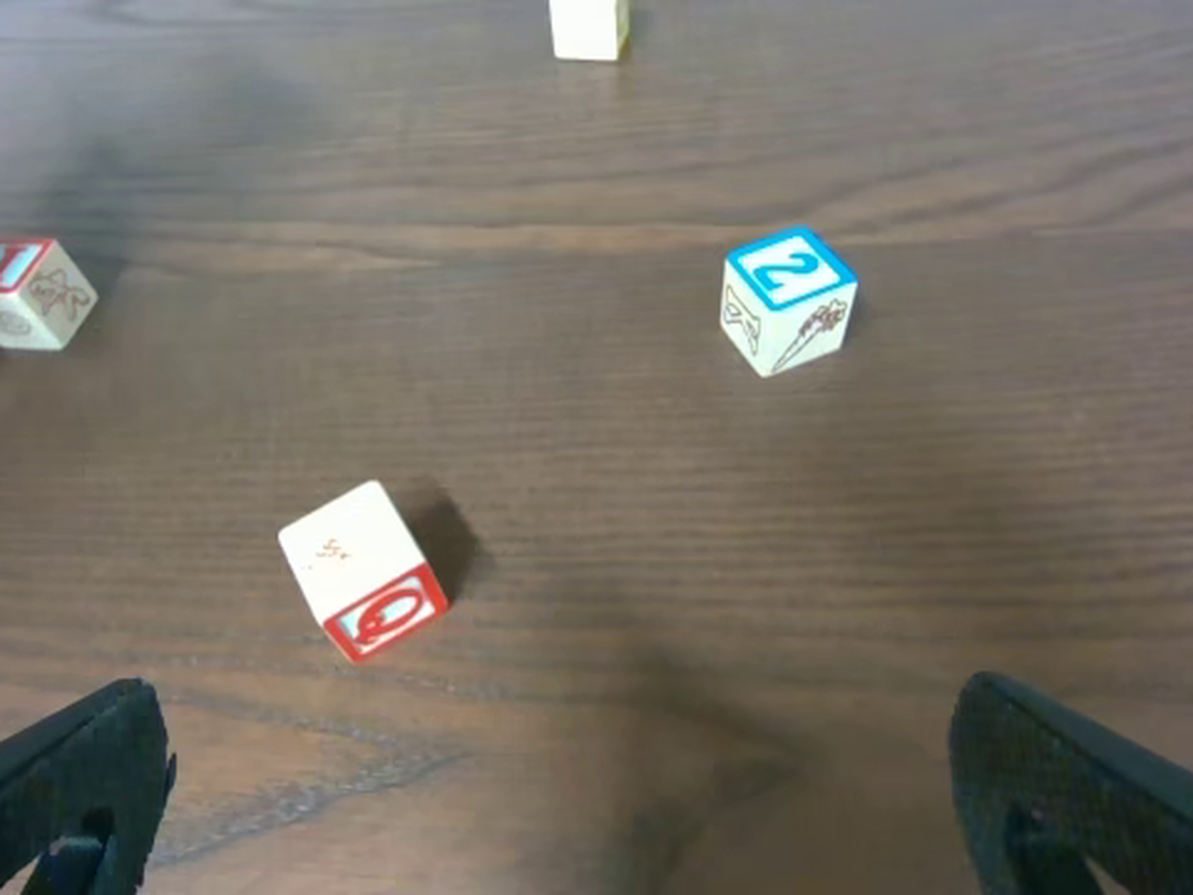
Scanning the photo from right to left, which object comes up first: the white cube at x=789, y=289 or the block at x=359, y=563? the white cube
To centre the white cube at x=789, y=289 in view, should the wrist camera pan right or left? right
